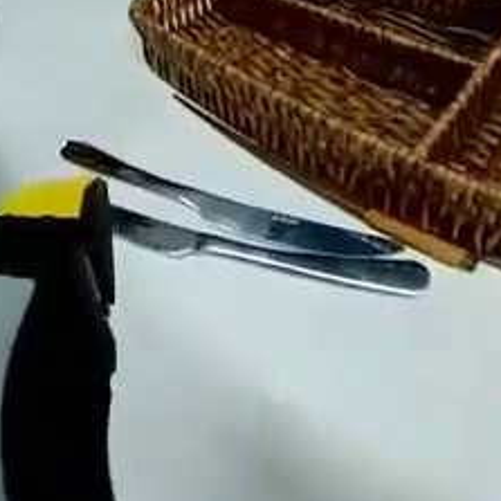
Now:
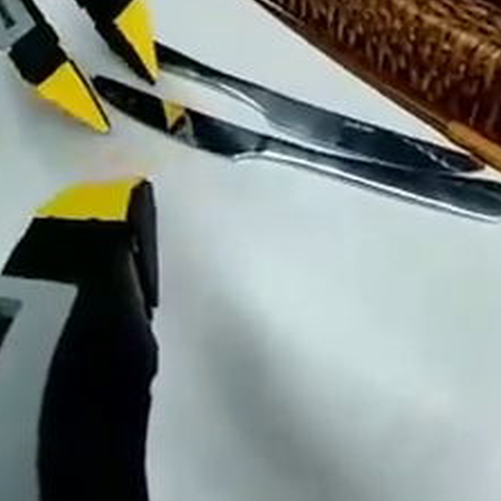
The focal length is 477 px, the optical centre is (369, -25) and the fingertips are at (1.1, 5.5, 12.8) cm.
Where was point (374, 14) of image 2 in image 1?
[288, 120]
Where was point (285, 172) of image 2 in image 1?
[222, 264]
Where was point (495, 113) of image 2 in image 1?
[405, 200]
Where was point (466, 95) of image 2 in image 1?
[378, 186]
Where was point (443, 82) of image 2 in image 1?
[355, 176]
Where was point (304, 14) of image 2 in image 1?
[233, 121]
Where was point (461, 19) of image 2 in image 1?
[377, 111]
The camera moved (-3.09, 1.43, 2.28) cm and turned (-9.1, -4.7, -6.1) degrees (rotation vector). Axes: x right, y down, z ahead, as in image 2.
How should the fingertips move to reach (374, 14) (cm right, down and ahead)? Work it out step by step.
Same point in image 1: (288, 120)
Lens distortion: too large to triangulate
Estimated depth ≈ 22.8 cm
Right of the camera = (x - centre x) * depth / focal length = (374 - 369) * 22.8 / 477 = 0.2 cm
Down from the camera = (y - centre y) * depth / focal length = (14 - (-25)) * 22.8 / 477 = 1.9 cm
From the fingertips = (right, down, depth) - fingertips = (0.2, 1.9, 22.8) - (1.1, 5.5, 12.8) = (-0.9, -3.6, 10.0) cm
Is that point where the fingertips would close? no
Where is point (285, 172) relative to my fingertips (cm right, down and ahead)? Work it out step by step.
Same point in image 1: (222, 264)
Lens distortion: too large to triangulate
Estimated depth ≈ 19.8 cm
Right of the camera ≈ -3.8 cm
Down from the camera ≈ 8.8 cm
From the fingertips = (right, down, depth) - fingertips = (-3.8, 8.8, 19.8) - (1.1, 5.5, 12.8) = (-4.9, 3.3, 7.0) cm
Is that point where the fingertips would close? no
